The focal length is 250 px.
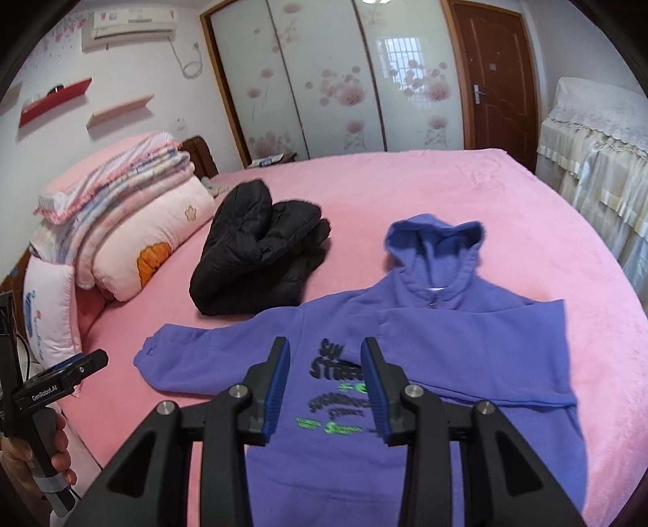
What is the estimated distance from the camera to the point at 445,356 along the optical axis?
0.986 feet

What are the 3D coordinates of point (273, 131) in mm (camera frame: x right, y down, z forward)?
(-471, -1346, 1954)

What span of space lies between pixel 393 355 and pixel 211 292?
355 mm

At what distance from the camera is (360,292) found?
1.440ft

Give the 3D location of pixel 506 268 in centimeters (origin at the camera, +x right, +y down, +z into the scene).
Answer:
(37.5, -2.1, 41.0)

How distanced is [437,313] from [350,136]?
6.355ft

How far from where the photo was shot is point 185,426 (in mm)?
62

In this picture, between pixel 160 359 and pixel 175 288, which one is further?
pixel 175 288

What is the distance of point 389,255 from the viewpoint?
0.53m

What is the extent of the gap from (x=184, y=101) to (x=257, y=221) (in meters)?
1.81

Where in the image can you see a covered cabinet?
(600, 134)

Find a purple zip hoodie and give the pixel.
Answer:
(425, 365)

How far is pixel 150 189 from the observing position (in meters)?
0.67

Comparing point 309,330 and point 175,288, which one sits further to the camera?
point 175,288

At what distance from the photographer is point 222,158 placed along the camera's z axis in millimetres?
1876

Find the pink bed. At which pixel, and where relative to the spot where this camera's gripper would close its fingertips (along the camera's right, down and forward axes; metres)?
[527,227], offset (0.538, -0.172, 0.354)

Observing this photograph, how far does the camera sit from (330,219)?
2.385 feet

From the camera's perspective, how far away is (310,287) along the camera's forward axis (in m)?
0.51

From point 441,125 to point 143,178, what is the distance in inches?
79.15

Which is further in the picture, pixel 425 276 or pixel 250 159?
pixel 250 159
